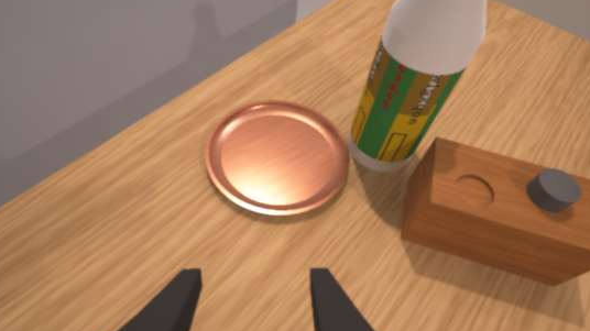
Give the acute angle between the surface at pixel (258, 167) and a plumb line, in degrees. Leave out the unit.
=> 90
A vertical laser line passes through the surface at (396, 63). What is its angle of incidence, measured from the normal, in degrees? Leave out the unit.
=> 89
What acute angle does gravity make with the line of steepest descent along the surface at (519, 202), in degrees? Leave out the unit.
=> 90
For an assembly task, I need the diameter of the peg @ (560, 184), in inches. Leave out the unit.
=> 1
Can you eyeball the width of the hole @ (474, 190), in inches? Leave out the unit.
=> 1
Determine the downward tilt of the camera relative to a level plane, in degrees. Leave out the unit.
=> 53
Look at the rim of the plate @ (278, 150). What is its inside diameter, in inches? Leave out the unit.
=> 5
